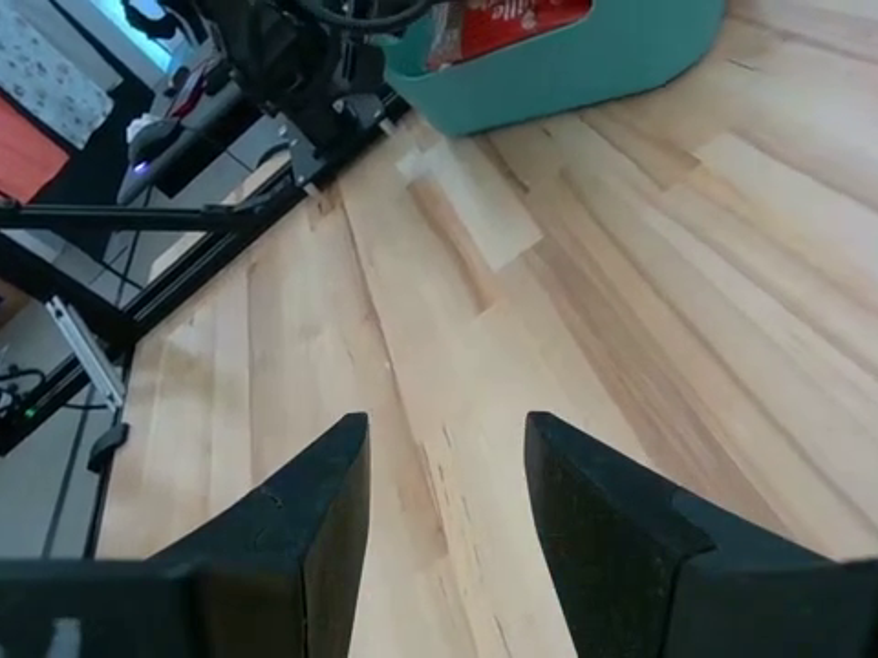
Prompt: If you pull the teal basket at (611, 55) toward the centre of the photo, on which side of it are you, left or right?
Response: left

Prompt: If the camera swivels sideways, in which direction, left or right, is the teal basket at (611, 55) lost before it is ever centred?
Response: left

